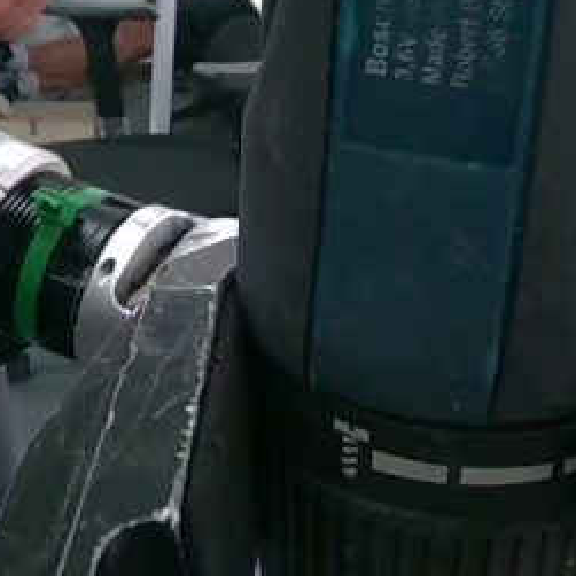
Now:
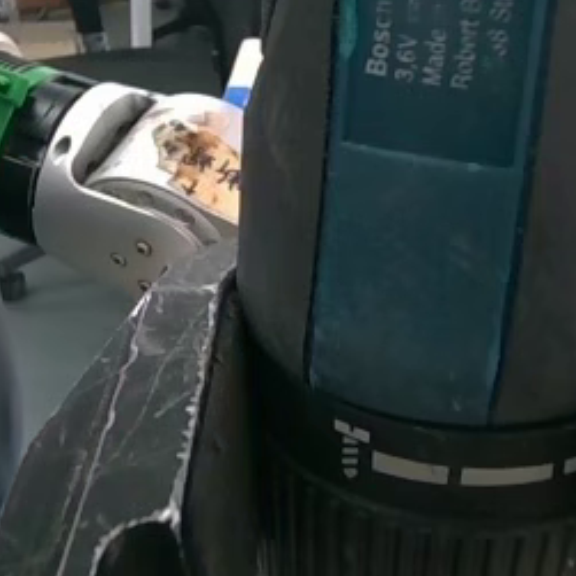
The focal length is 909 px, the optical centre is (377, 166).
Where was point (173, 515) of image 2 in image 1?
on the gripper
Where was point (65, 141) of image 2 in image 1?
[110, 262]
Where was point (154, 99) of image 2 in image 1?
[195, 222]
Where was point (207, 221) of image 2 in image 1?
hidden
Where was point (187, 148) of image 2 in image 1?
hidden
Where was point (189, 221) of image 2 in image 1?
hidden
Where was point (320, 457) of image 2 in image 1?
on the gripper
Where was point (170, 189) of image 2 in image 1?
hidden
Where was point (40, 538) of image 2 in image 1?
on the gripper
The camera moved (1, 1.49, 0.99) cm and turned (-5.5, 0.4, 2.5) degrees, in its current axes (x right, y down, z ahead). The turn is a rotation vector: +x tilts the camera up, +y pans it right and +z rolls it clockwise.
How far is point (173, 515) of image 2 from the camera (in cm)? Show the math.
Same point in image 1: it moves with the camera, so can't triangulate
Depth ≈ 5.7 cm
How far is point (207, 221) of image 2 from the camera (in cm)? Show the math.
Same point in image 1: hidden, so can't triangulate
Depth ≈ 24.6 cm
